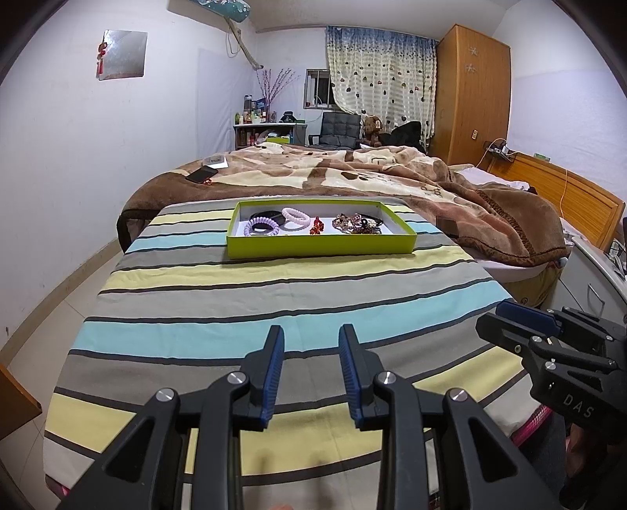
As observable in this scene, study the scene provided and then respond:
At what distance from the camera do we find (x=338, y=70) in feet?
6.674

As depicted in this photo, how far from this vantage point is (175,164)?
161.1 centimetres

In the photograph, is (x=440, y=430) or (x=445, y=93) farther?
(x=445, y=93)

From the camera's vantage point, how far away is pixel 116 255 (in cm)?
121.6

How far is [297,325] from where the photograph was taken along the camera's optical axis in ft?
0.744

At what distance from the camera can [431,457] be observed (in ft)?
0.373

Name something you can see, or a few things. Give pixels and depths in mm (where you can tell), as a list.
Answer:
- phone [202, 173]: 886 mm
- pink bead bracelet [296, 214]
- striped cloth [274, 297]: 258 mm
- brown blanket [352, 172]
- lime-green tray [321, 245]: 323 mm
- purple coil bracelet [261, 227]

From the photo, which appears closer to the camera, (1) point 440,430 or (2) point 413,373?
(1) point 440,430

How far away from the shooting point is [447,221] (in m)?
0.713

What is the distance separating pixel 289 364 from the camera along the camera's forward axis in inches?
7.42

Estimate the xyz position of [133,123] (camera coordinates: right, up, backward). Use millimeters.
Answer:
(-1170, 966, -1047)

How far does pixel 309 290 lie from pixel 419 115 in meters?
2.786

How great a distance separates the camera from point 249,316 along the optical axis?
0.233m

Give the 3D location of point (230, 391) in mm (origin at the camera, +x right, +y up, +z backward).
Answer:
(-26, -40, -69)

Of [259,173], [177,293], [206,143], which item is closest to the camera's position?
[177,293]

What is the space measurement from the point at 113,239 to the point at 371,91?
2.814 m

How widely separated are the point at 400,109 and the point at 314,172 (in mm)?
2047

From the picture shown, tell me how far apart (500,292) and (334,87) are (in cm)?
278.6
